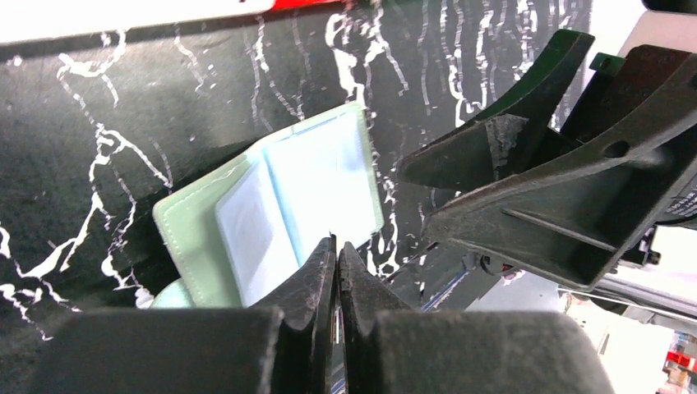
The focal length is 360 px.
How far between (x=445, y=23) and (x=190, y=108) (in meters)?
0.233

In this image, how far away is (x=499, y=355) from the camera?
0.031 metres

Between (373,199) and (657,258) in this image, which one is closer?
(373,199)

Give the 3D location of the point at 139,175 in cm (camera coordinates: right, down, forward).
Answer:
(-9.7, -1.2, 16.9)

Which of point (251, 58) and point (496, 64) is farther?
point (496, 64)

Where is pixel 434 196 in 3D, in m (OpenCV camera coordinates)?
(0.090, -0.004, 0.346)

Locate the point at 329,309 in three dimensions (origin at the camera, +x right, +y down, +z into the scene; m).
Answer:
(-0.003, 0.024, 0.080)

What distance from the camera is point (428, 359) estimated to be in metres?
0.031

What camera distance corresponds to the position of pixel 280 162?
0.211m

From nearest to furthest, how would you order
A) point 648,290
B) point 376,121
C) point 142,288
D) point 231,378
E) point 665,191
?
1. point 231,378
2. point 665,191
3. point 142,288
4. point 376,121
5. point 648,290

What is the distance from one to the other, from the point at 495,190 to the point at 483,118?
0.229 feet

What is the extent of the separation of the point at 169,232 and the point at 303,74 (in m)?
0.124

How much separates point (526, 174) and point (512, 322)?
133mm

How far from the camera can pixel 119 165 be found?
162mm

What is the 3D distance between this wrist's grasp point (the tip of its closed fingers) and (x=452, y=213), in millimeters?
51

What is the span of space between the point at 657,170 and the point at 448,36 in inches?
8.72

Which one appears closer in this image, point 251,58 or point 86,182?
point 86,182

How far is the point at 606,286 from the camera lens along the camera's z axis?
68.2cm

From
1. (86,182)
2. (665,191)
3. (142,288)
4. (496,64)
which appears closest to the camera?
(665,191)

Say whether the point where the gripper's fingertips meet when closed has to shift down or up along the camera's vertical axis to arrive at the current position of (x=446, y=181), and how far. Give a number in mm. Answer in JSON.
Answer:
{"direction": "up", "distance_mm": 29}

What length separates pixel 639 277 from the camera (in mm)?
661

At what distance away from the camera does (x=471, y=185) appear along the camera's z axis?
220 mm

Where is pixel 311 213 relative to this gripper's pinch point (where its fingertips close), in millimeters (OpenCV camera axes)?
(-18, -9, 85)

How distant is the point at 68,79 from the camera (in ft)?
0.472

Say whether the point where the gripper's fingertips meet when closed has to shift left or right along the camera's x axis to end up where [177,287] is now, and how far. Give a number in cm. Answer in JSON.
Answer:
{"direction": "left", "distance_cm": 7.8}

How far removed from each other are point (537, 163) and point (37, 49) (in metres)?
0.248

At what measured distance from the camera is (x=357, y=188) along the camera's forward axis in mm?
263
